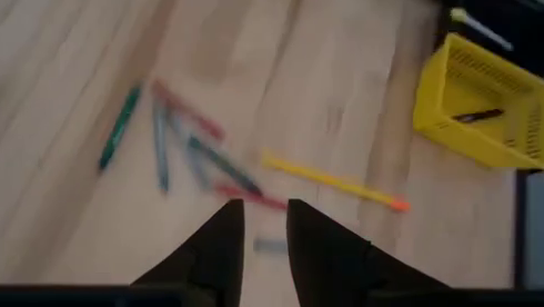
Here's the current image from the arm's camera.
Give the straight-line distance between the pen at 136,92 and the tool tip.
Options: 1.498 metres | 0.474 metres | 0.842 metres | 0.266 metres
0.266 metres

